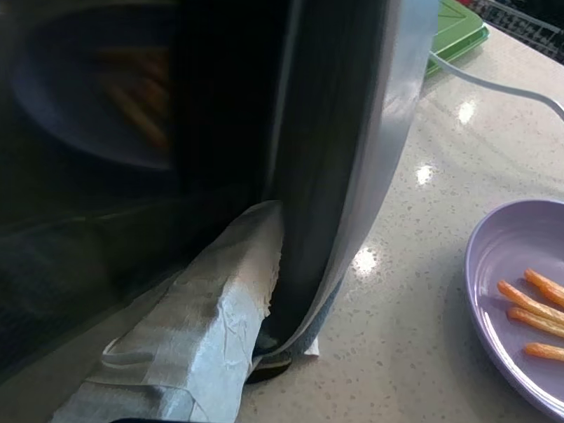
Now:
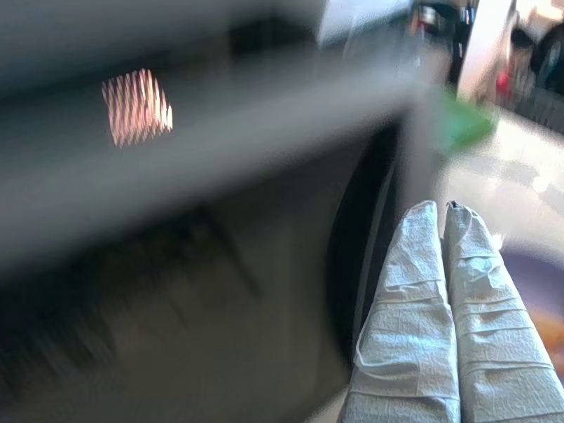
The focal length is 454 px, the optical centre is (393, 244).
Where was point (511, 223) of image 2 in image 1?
[522, 167]
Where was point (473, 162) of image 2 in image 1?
[463, 83]
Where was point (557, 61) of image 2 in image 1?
out of view
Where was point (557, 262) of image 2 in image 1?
out of view
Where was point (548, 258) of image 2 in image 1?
out of view
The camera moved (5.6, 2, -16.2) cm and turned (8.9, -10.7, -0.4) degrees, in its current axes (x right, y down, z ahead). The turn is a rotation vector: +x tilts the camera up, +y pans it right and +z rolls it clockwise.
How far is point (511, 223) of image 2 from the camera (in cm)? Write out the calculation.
Match in image 1: (522, 167)
Lens distortion: small
Without the rotation = (522, 167) rotated by (-8.9, 10.7, 0.4) degrees = (618, 237)
Disparity in x = 618 - 511 = 107 px
Pixels from centre = 618 - 393 = 225 px
Depth = (focal length · move right - pixels from centre · move ahead) / disparity = (454 · 5.6 - 225 · (-16.2)) / 107 = (2542.4 - (-3645)) / 107 = 6187.4 / 107 = 57.8 cm
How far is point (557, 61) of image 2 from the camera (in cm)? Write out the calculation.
Match in image 1: out of view, so can't triangulate
Estimated depth ≈ 107.5 cm
